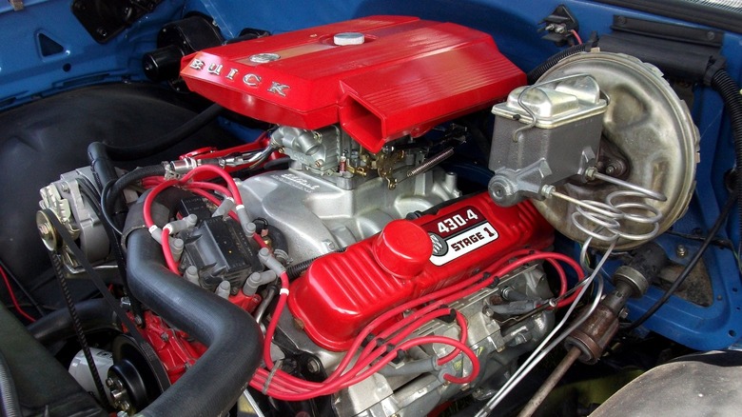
depth to the black rubber hose seen at (x=162, y=141) (m):
1.44
